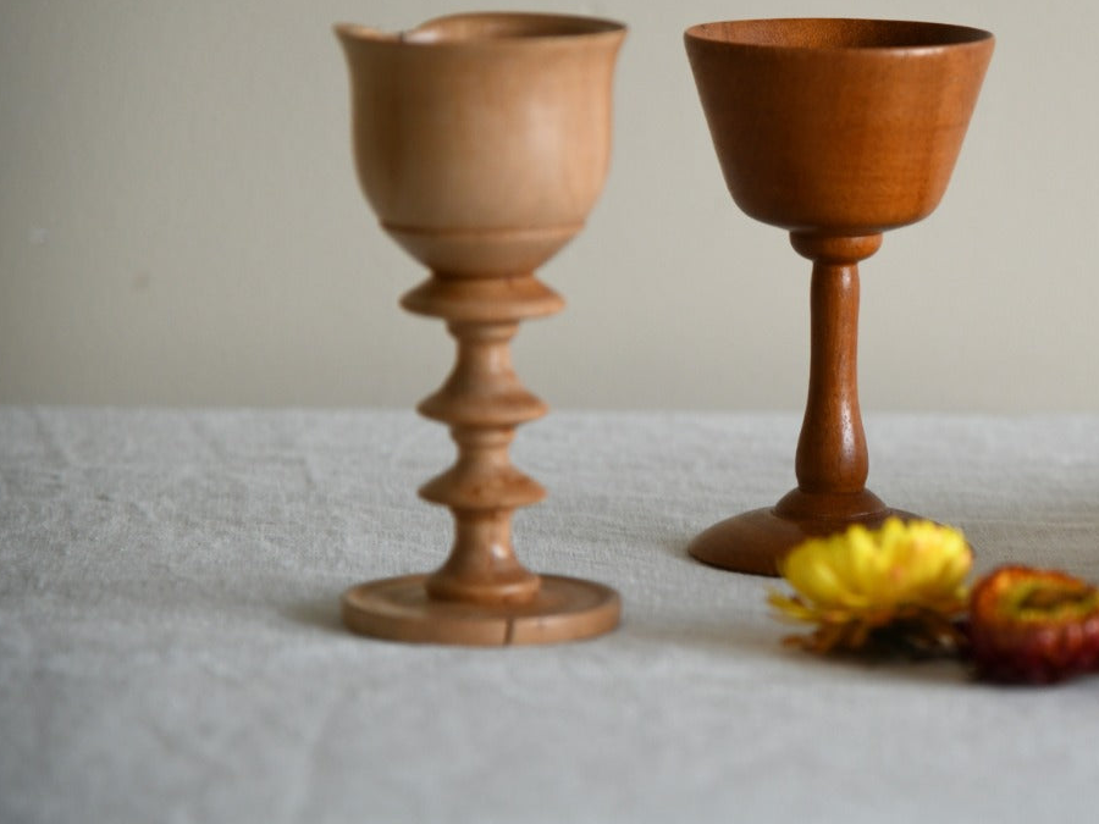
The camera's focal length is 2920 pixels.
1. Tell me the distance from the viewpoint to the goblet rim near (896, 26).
The depth is 67.1 cm.
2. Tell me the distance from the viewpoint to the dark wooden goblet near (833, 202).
The depth is 63.1 cm.
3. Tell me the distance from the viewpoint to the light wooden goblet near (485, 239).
The depth is 57.4 cm.
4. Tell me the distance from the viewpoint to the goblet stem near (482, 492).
The depth is 59.5 cm.
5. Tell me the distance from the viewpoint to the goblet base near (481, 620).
The depth is 59.6 cm.
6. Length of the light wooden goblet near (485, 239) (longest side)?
I make the light wooden goblet near (485, 239) about 12.4 cm.
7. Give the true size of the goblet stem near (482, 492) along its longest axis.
It's about 7.4 cm long.
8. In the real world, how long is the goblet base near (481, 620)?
Roughly 5.6 cm at its longest.
